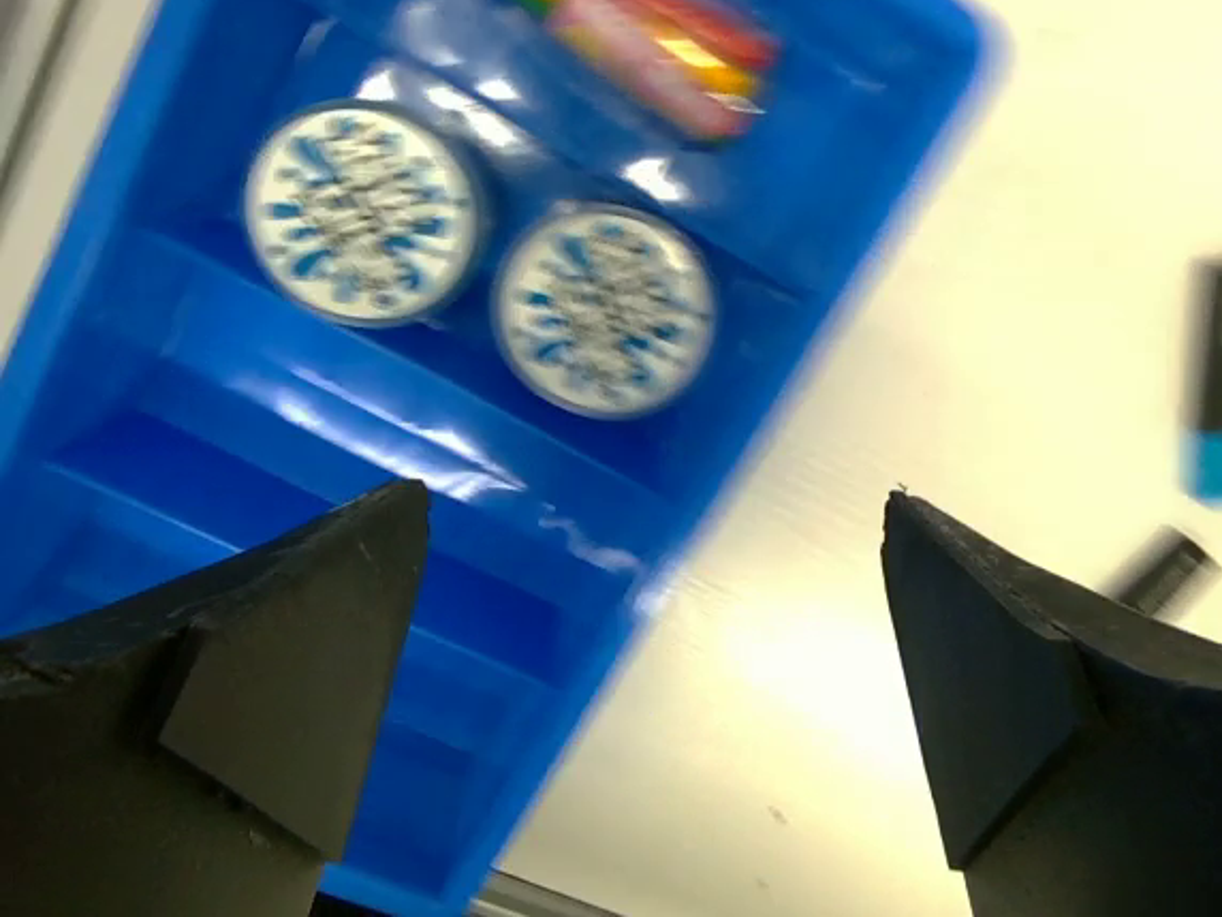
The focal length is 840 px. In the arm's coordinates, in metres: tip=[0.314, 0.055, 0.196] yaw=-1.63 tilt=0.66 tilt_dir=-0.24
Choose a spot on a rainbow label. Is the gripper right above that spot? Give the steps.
Rainbow label: pixel (609, 9)
Going straight down, the gripper lands at: (616, 381)
Gap right in the image ≈ 0.000 m
Gap up in the image ≈ 0.111 m
Image right, in the arm's axes = (cos(yaw), sin(yaw)) = (cos(-1.63), sin(-1.63)) = (-0.059, -0.998)
Image up, in the arm's axes = (-sin(yaw), cos(yaw)) = (0.998, -0.059)
Move = gap right * image right + gap up * image up = 0.000 * (-0.059, -0.998) + 0.111 * (0.998, -0.059) = (0.111, -0.007) m
New position = tip + move = (0.314, 0.055) + (0.111, -0.007) = (0.425, 0.048) m
Length of the move = sqrt(0.111^2 + (-0.007)^2) = 0.111 m
Lined up (within 0.02 m)? 0.111 >= 0.02, so no
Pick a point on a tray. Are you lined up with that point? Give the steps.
Tray: pixel (238, 511)
Going straight down, the gripper lands at: (616, 381)
Gap right in the image ≈ -0.132 m
Gap up in the image ≈ -0.053 m
Image right, in the arm's axes = (cos(yaw), sin(yaw)) = (cos(-1.63), sin(-1.63)) = (-0.059, -0.998)
Image up, in the arm's axes = (-sin(yaw), cos(yaw)) = (0.998, -0.059)
Move = gap right * image right + gap up * image up = -0.132 * (-0.059, -0.998) + (-0.053) * (0.998, -0.059) = (-0.045, 0.135) m
New position = tip + move = (0.314, 0.055) + (-0.045, 0.135) = (0.269, 0.190) m
Length of the move = sqrt((-0.045)^2 + 0.135^2) = 0.142 m
Lined up (within 0.02 m)? 0.142 >= 0.02, so no
